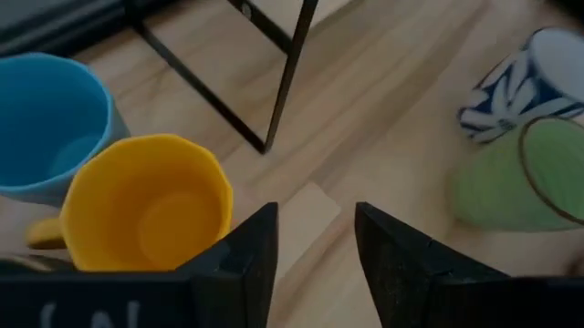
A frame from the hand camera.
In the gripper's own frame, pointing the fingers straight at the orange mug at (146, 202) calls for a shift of 0.13 metres left and 0.05 metres down.
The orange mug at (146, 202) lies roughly 0.18 metres from the fingertips.
